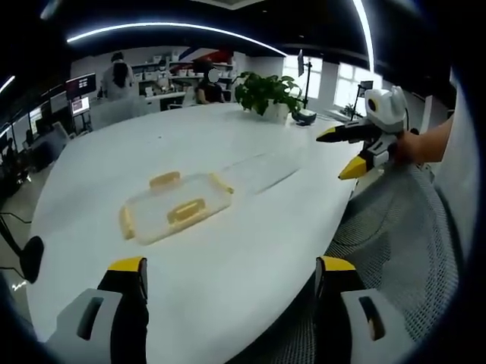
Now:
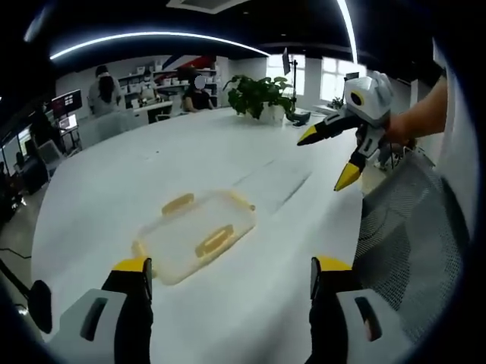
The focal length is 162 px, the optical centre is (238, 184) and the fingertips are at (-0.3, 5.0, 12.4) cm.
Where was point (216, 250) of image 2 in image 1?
[188, 220]
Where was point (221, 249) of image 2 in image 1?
[193, 220]
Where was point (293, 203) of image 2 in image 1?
[274, 192]
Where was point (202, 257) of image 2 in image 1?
[173, 224]
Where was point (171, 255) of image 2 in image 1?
[150, 221]
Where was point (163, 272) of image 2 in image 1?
[140, 234]
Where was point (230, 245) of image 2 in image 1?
[201, 218]
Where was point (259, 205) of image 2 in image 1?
[238, 189]
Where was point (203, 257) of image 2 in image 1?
[174, 224]
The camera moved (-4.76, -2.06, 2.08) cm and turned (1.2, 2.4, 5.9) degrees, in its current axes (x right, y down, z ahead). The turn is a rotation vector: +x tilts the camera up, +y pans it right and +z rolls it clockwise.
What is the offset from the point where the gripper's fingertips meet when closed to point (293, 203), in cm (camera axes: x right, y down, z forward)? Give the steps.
In image 1: (274, 192)
Lens distortion: too large to triangulate
Estimated depth ≈ 29.1 cm
Right of the camera ≈ 10.4 cm
Down from the camera ≈ 3.7 cm
From the fingertips = (right, down, depth) − fingertips = (10.4, 3.7, 29.1) − (-0.3, 5.0, 12.4) = (10.7, -1.3, 16.7) cm
Between the fingers? no
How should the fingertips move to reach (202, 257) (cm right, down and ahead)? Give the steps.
In image 1: (173, 224)
Lens distortion: small
Corrected for the turn = (173, 224) rotated by (-1.2, -2.4, -5.9) degrees = (169, 235)
Disparity in x = 169 − 202 = -33 px
Pixels from centre = 169 − 238 = -69 px
Depth = (focal length × move right − pixels from centre × move ahead) ÷ disparity = (162 × (-4.76) − (-69) × 2.08) ÷ (-33) = (-771.12 − (-143.52)) ÷ (-33) = -627.6 ÷ (-33) = 19.0 cm
Right of the camera ≈ -4.7 cm
Down from the camera ≈ 9.5 cm
From the fingertips = (right, down, depth) − fingertips = (-4.7, 9.5, 19.0) − (-0.3, 5.0, 12.4) = (-4.4, 4.5, 6.6) cm
Between the fingers? no
